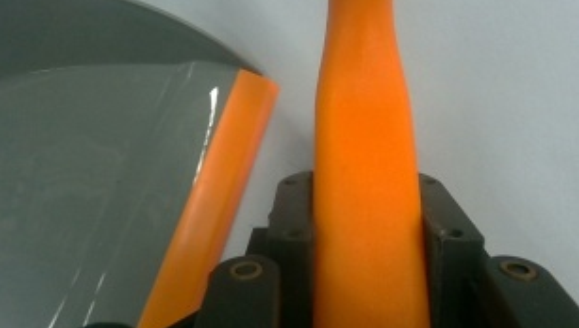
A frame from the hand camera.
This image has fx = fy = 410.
Q: how far away is the spot at pixel <2, 234> from the camera in this shot
(Unit: inches) Digits only.
A: 6.1
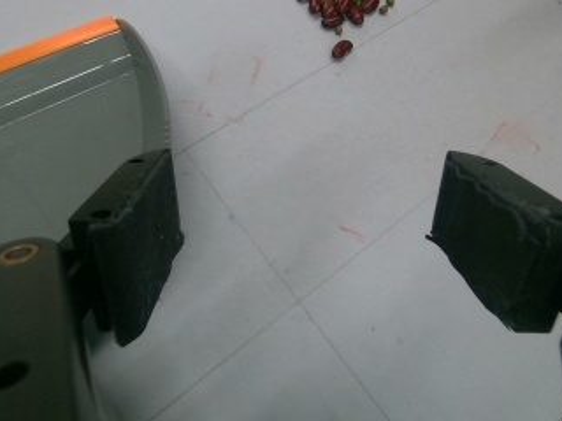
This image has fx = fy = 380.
Q: how far away is the spot at pixel <197, 360> from the camera in this shot
(Unit: inches) Digits only.
A: 6.1
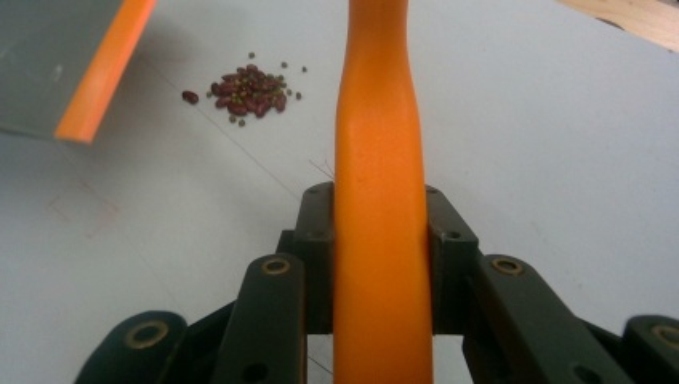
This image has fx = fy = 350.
Q: how far away is the spot at pixel <362, 48> from the camera in this shot
(Unit: inches) Digits only.
A: 4.0
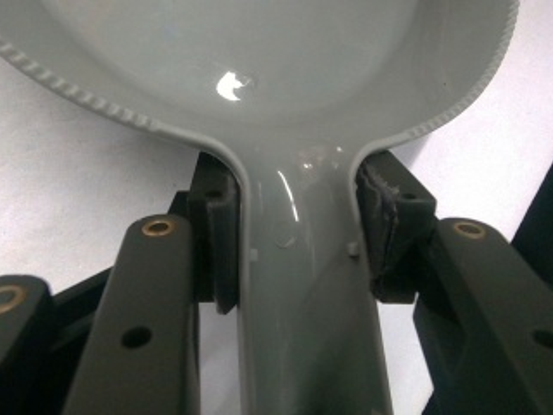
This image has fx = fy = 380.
Q: how far away is the spot at pixel <230, 237> from the camera in this shot
(Unit: inches) Digits only.
A: 3.1
